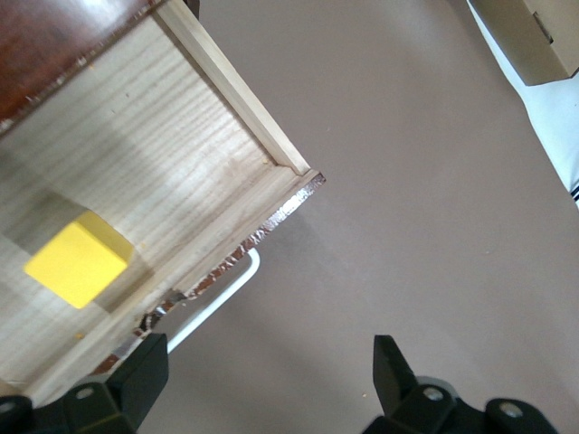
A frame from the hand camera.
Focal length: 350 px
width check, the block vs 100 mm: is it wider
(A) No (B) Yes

A

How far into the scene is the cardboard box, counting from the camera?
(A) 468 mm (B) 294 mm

A

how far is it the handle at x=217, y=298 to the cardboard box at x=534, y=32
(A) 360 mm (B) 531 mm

B

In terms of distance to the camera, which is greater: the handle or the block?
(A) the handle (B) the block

A

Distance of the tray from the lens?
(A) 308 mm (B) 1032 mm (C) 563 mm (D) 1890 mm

A

